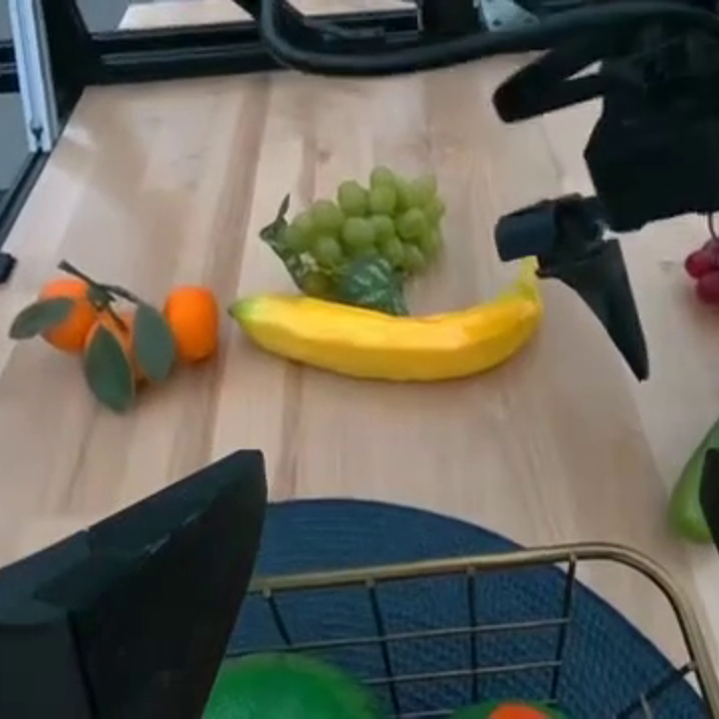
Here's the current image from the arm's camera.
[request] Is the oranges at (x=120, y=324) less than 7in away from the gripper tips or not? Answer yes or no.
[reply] no
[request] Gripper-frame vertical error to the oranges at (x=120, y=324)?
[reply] down 2.0in
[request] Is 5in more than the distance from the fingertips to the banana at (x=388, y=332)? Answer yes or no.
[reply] no
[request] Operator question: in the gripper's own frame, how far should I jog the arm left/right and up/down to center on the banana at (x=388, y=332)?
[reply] left 1.1in, then down 2.1in
